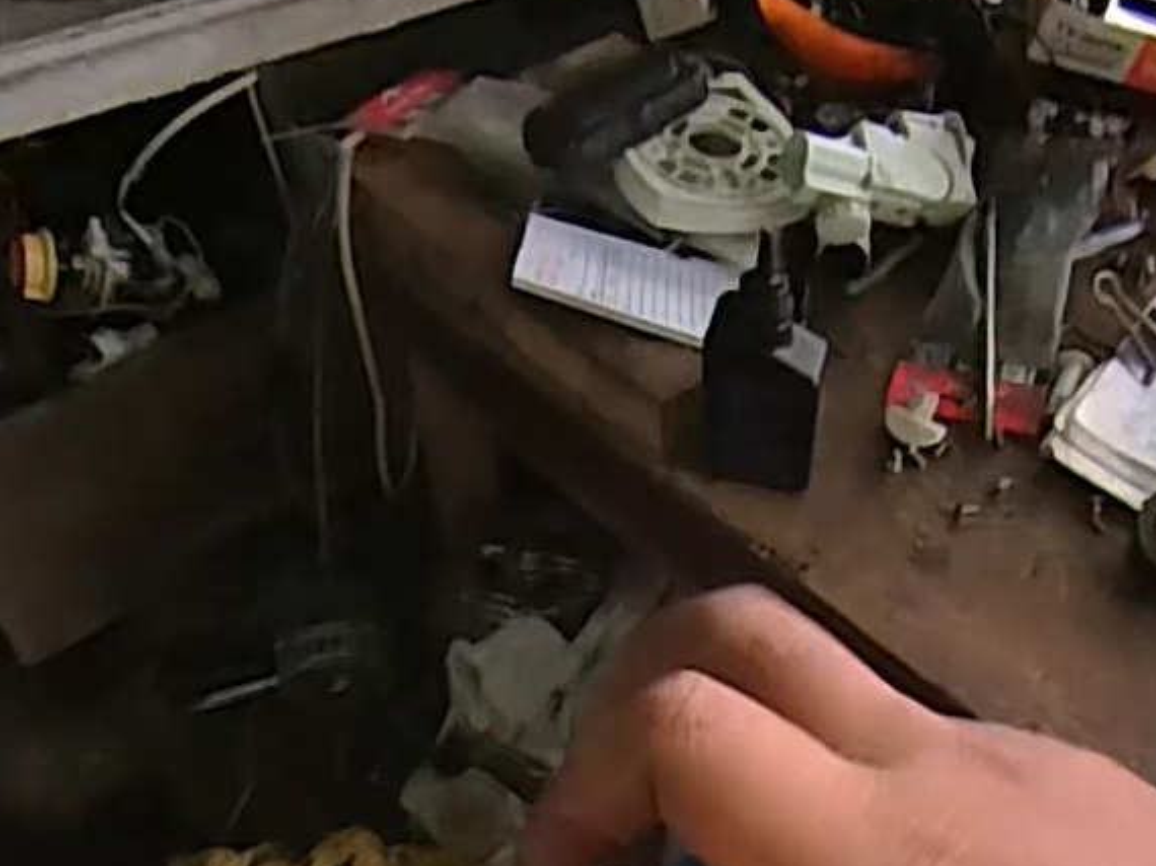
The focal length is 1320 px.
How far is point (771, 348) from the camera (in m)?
0.59
